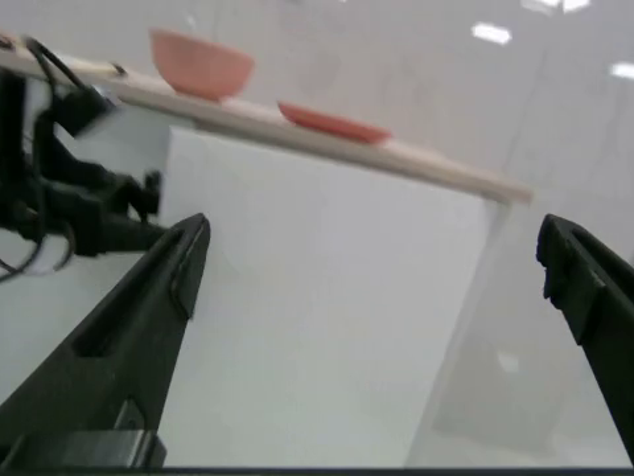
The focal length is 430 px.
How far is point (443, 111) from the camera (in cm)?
107.1
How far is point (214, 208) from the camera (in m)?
0.549
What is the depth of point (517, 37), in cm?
101.6
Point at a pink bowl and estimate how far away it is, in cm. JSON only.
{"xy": [206, 70], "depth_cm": 56.6}
